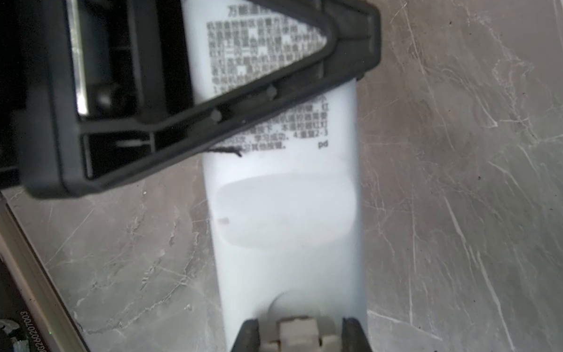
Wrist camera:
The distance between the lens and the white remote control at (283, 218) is 3.8 inches.
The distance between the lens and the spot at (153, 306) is 11.1 inches.
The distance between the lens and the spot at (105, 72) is 2.9 inches.
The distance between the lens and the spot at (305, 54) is 3.4 inches.
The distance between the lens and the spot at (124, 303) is 11.5 inches.
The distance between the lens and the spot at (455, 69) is 9.6 inches.
